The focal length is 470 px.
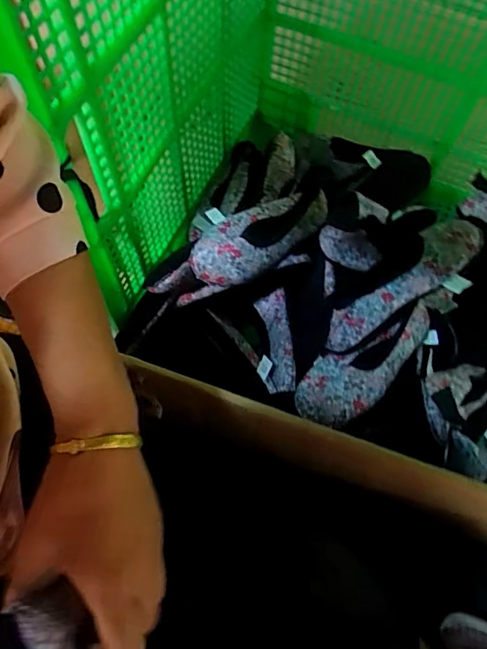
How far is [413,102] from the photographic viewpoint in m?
0.79

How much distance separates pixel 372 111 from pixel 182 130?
352 mm

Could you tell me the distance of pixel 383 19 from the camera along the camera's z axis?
0.70m

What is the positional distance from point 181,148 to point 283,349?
0.33m

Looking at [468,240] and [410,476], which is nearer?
[410,476]

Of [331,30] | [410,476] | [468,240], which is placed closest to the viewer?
[410,476]

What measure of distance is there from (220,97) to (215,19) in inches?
5.15

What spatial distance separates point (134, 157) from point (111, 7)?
16.8 cm

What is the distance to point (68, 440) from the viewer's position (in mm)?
260

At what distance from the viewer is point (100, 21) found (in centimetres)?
43.7

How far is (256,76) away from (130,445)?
75.5cm

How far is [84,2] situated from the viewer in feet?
1.33

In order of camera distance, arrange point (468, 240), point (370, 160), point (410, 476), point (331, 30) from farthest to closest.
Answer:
point (370, 160) → point (331, 30) → point (468, 240) → point (410, 476)

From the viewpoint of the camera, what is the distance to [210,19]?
62.3 centimetres

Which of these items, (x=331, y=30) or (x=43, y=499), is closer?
(x=43, y=499)

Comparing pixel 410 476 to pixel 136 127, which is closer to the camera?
pixel 410 476

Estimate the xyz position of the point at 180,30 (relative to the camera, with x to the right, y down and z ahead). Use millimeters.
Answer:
(-74, -341, 569)

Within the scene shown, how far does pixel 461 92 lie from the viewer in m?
0.75

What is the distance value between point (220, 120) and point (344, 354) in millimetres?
452

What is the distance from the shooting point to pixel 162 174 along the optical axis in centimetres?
67.7

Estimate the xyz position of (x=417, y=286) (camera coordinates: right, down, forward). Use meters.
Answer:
(0.209, -0.045, 0.575)

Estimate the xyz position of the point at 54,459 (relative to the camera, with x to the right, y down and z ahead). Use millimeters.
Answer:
(-104, 75, 258)

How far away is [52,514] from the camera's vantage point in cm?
25.2
